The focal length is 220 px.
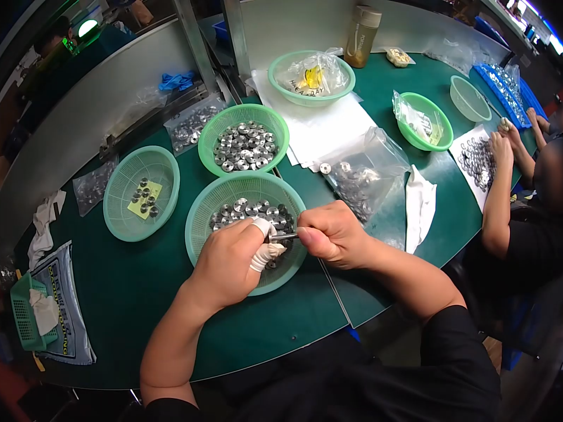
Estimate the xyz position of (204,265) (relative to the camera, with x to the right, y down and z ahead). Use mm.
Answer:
(-86, 61, 227)

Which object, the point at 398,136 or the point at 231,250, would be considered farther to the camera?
the point at 398,136

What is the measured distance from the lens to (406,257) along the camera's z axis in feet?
0.930

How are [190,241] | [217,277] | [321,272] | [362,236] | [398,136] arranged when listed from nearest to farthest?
[217,277] → [362,236] → [190,241] → [321,272] → [398,136]

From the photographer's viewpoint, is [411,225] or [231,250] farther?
[411,225]

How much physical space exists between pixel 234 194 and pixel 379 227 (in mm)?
272

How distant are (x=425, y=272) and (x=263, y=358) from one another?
304mm

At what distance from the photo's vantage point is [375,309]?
1.082 ft

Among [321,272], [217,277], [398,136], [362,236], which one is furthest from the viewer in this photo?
[398,136]

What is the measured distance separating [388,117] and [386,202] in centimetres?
21.1

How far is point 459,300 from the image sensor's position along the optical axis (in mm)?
257

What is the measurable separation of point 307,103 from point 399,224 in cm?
30.7

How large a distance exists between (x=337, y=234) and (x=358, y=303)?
182mm

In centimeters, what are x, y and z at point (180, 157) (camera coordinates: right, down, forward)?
(-21.6, -11.5, 41.7)

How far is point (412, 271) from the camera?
26.5 centimetres

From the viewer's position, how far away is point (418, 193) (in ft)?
1.251

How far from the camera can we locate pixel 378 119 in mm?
434

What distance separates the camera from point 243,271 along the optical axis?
22.2cm

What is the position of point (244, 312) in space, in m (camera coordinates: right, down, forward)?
(-0.062, 0.172, 0.335)

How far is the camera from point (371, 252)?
26.2 cm

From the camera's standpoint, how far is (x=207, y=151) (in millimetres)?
384

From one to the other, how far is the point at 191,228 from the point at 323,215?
20.5 centimetres

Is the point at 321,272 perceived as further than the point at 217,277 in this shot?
Yes
